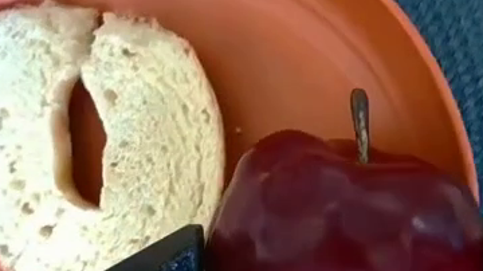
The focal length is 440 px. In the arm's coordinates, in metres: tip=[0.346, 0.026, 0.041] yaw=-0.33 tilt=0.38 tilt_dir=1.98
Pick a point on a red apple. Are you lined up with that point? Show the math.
Red apple: pixel (342, 250)
Going straight down, the gripper lands at: (341, 239)
Gap right in the image ≈ 0.005 m
Gap up in the image ≈ 0.004 m
Image right, in the arm's axes = (cos(yaw), sin(yaw)) = (cos(-0.33), sin(-0.33)) = (0.946, -0.324)
Image up, in the arm's axes = (-sin(yaw), cos(yaw)) = (0.324, 0.946)
Move = gap right × image right + gap up × image up = 0.005 × (0.946, -0.324) + 0.004 × (0.324, 0.946) = (0.006, 0.002) m
Target = tip + move = (0.346, 0.026) + (0.006, 0.002) = (0.352, 0.028) m
Length of the move = √(0.006² + 0.002²) = 0.006 m
Lined up (within 0.02 m)? 0.006 < 0.02, so yes
